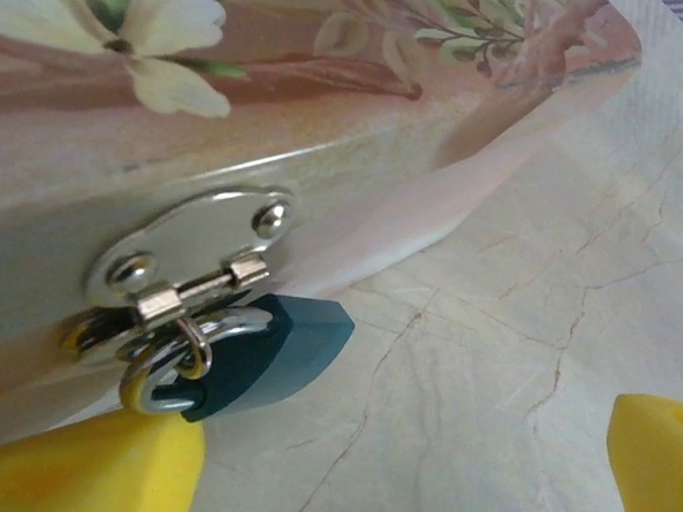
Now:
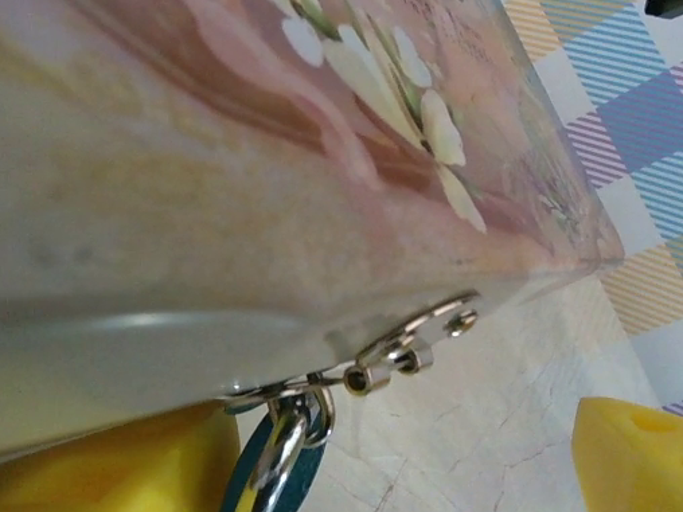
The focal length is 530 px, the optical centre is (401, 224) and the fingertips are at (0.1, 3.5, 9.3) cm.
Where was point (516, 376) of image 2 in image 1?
[603, 201]
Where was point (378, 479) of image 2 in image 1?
[400, 308]
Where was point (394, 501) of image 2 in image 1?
[423, 327]
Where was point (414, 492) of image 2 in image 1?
[451, 318]
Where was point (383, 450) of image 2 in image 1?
[406, 283]
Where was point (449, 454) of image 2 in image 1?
[501, 282]
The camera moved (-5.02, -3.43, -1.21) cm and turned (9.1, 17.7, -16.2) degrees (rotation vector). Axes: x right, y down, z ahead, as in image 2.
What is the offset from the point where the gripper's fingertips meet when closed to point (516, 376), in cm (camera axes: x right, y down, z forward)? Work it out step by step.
Match in image 1: (603, 201)
Lens distortion: small
With the camera's turn undone = (603, 201) rotated by (-9.1, -17.7, 16.2) degrees = (420, 316)
Shift in x = 420 - 516 = -96 px
Pixels from centre = 420 - 401 = 19 px
Depth = (focal length · move right - pixels from centre · move ahead) / shift = (530 · (-5.02) - 19 · (-1.21)) / (-96) = (-2660.6 - (-22.99)) / (-96) = -2637.61 / (-96) = 27.5 cm
Right of the camera = (x - centre x) · depth / focal length = (516 - 401) · 27.5 / 530 = 6.0 cm
Down from the camera = (y - centre y) · depth / focal length = (376 - 224) · 27.5 / 530 = 7.9 cm
Offset = (right, down, depth) - fingertips = (6.0, 7.9, 27.5) - (0.1, 3.5, 9.3) = (5.9, 4.4, 18.2) cm
Between the fingers? no
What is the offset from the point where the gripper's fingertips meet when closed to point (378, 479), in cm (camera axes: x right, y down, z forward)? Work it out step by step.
Match in image 1: (400, 308)
Lens distortion: small
With the camera's turn undone = (400, 308) rotated by (-9.1, -17.7, 16.2) degrees = (190, 376)
Shift in x = 190 - 378 = -188 px
Pixels from centre = 190 - 401 = -211 px
Depth = (focal length · move right - pixels from centre · move ahead) / shift = (530 · (-5.02) - (-211) · (-1.21)) / (-188) = (-2660.6 - 255.31) / (-188) = -2915.91 / (-188) = 15.5 cm
Right of the camera = (x - centre x) · depth / focal length = (378 - 401) · 15.5 / 530 = -0.7 cm
Down from the camera = (y - centre y) · depth / focal length = (479 - 224) · 15.5 / 530 = 7.5 cm
Offset = (right, down, depth) - fingertips = (-0.7, 7.5, 15.5) - (0.1, 3.5, 9.3) = (-0.8, 4.0, 6.2) cm
Between the fingers? no
